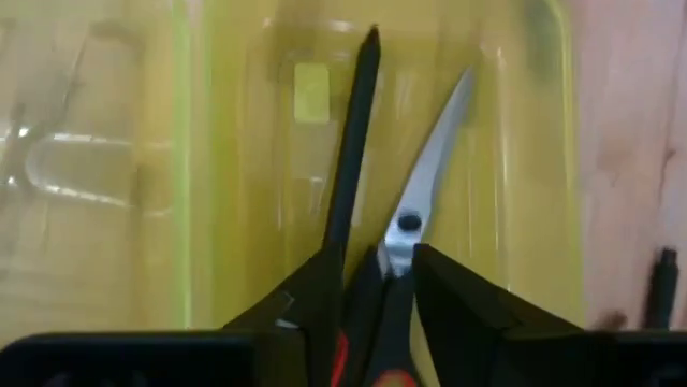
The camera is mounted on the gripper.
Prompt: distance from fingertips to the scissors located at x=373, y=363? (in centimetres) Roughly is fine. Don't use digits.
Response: Five centimetres.

